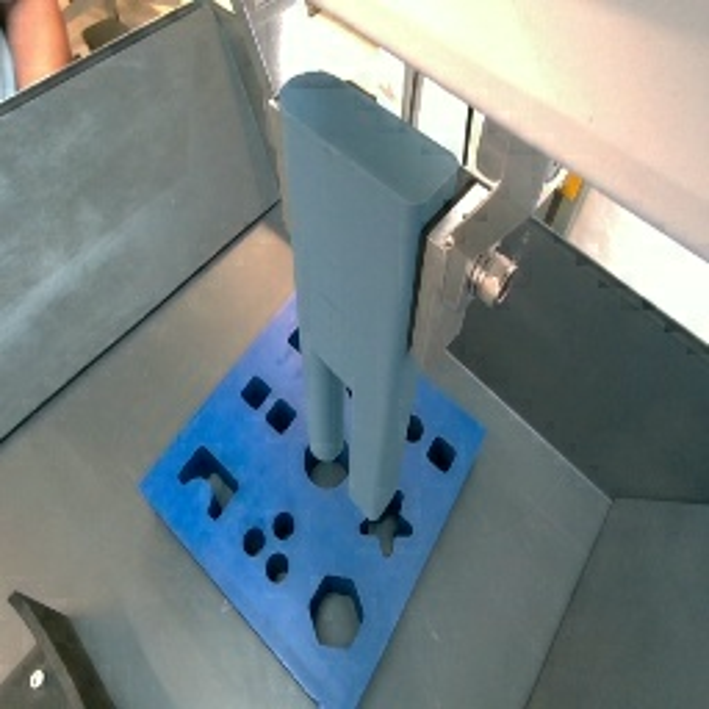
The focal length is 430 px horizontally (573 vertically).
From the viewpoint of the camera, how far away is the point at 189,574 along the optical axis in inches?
15.65

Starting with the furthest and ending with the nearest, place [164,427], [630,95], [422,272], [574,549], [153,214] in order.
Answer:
[153,214] > [164,427] > [574,549] > [422,272] > [630,95]

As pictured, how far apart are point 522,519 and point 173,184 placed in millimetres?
492

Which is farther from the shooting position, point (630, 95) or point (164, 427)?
point (164, 427)

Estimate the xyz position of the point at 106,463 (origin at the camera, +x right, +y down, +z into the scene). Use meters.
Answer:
(-0.246, 0.085, 0.441)

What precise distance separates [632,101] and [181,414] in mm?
467

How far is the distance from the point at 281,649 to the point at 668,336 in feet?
1.193

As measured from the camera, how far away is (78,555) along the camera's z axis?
402 mm

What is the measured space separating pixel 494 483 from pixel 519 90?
41.1 cm

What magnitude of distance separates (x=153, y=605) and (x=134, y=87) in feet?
1.426

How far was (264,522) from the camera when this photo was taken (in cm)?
36.9

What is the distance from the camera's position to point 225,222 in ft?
1.859

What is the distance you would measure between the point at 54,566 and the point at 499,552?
1.374 feet

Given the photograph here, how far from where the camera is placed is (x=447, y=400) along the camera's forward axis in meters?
0.423

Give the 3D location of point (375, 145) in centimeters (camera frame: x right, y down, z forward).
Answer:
(0.7, -4.0, 11.0)

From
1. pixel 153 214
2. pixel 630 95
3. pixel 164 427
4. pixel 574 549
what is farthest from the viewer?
pixel 153 214

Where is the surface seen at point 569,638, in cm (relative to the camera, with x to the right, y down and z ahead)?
(19.2, 18.4, 36.9)

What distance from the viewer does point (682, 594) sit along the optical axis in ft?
1.104

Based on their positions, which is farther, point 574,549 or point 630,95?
point 574,549

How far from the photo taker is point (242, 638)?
1.234 feet

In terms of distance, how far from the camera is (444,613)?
15.25 inches

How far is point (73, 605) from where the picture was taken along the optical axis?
38.4 centimetres

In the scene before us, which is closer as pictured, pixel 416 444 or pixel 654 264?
pixel 416 444
